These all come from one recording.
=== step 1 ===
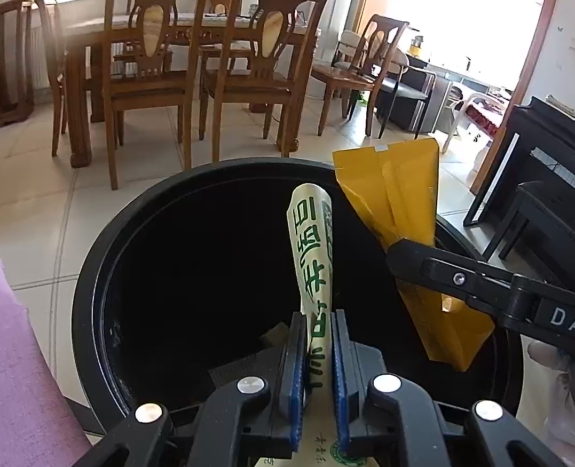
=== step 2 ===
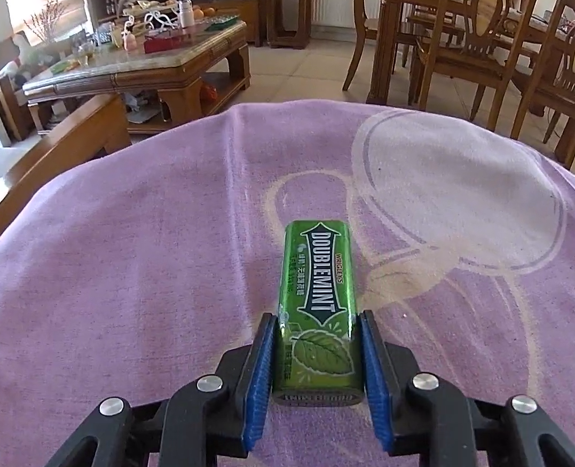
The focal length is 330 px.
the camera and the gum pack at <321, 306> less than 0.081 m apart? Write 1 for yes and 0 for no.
0
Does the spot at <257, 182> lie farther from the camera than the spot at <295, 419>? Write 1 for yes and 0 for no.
1
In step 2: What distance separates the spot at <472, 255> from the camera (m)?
Its depth is about 0.15 m.
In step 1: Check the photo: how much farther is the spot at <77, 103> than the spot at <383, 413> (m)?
1.30 m farther.
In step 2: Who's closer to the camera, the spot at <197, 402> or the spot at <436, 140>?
It's the spot at <197, 402>.
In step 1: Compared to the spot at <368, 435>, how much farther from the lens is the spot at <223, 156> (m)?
About 1.80 m further away.
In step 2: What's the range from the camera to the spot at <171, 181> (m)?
I'd say 0.19 m.
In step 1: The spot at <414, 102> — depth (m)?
Looks like 2.59 m.
